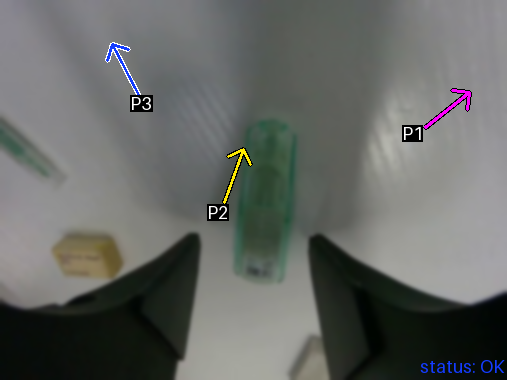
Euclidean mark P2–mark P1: 87 mm.
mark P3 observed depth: 120 mm.
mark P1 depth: 110 mm.
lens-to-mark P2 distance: 135 mm.
